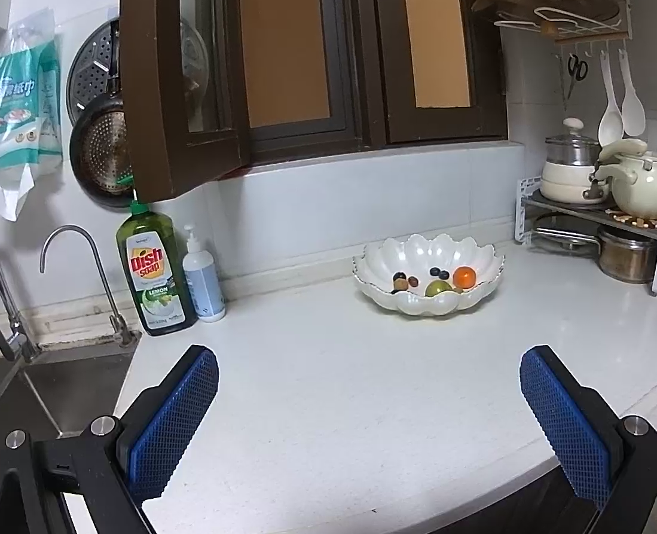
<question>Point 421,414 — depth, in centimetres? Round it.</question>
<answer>40</answer>
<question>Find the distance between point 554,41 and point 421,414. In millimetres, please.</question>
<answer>882</answer>
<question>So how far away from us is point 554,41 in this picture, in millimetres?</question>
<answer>648</answer>
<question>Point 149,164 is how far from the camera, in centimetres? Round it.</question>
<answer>40</answer>
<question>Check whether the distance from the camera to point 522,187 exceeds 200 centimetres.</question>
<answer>no</answer>
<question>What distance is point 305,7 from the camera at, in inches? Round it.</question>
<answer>29</answer>
